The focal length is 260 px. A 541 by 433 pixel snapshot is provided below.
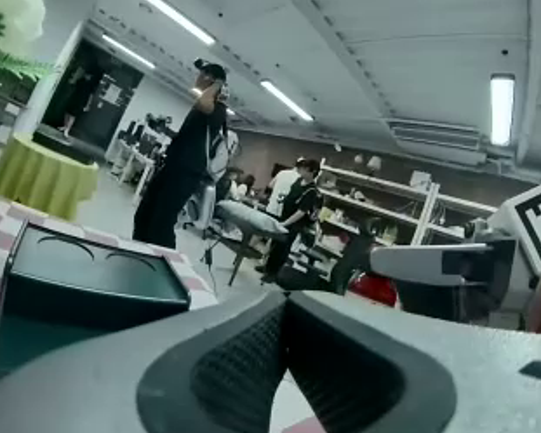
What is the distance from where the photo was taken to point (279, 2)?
218.8 cm

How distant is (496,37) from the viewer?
141.5 centimetres

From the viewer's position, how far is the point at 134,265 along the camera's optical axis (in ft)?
1.352

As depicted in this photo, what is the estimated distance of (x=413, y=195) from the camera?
3621mm

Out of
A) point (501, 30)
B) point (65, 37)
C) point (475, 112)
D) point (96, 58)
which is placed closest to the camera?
point (501, 30)

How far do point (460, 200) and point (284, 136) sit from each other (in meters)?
3.191

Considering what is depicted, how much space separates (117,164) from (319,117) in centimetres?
405.4

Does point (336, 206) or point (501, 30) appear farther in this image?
point (336, 206)

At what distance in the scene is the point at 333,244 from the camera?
429.6 centimetres

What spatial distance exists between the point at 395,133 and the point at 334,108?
1276 mm

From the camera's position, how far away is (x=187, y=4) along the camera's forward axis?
108.01 inches

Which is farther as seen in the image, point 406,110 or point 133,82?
point 133,82

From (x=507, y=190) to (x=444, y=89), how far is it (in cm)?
192.3

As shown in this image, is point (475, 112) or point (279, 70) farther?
point (279, 70)

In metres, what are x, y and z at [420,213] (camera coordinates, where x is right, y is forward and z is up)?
(2.179, 3.549, -0.010)

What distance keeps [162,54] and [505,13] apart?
17.494 feet

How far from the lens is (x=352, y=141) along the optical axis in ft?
14.473

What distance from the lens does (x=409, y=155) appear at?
3977 millimetres

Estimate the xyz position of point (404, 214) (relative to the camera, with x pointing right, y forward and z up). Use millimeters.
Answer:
(1983, 3671, -25)

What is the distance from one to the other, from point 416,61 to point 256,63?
258.0 centimetres

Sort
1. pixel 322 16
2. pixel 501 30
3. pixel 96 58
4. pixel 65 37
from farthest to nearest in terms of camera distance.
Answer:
pixel 96 58 > pixel 65 37 > pixel 322 16 > pixel 501 30

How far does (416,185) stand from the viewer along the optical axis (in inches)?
136.47

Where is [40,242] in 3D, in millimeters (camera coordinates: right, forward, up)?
(-322, 312, -51)
